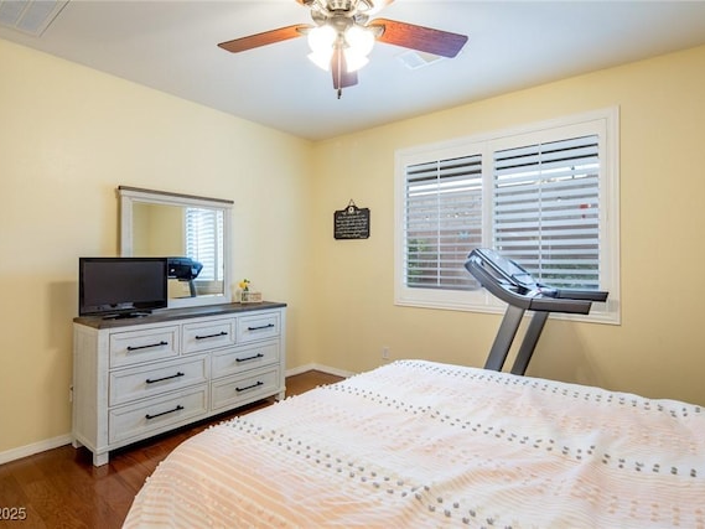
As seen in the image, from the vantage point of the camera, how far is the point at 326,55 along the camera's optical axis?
1.86 meters

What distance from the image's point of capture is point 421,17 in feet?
7.16

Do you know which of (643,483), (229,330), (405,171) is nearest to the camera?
(643,483)

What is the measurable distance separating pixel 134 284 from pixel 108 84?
1478 mm

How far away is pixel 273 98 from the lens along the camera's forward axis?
328cm

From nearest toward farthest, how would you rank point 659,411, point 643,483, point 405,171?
point 643,483 < point 659,411 < point 405,171

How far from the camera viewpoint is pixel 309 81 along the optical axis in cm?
295

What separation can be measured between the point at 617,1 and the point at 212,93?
2.78m

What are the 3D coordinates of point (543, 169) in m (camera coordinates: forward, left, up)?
(3.03, -1.49, 0.74)

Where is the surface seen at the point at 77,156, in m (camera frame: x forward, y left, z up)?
(2.72, 1.91, 0.75)

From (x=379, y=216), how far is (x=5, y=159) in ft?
9.48

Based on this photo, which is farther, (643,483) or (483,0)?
(483,0)

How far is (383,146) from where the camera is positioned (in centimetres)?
396

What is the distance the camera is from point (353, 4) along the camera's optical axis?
172 cm

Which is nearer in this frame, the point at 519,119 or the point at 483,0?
the point at 483,0

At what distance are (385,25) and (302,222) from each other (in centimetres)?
284

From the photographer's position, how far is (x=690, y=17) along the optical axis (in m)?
2.17

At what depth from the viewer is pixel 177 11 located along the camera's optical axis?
2139 millimetres

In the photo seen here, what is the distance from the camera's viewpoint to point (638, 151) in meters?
2.66

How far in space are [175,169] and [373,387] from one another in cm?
255

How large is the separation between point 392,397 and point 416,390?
15 centimetres

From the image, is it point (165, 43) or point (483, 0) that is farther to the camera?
point (165, 43)

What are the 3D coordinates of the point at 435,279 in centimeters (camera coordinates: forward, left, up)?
(360, -77, -14)
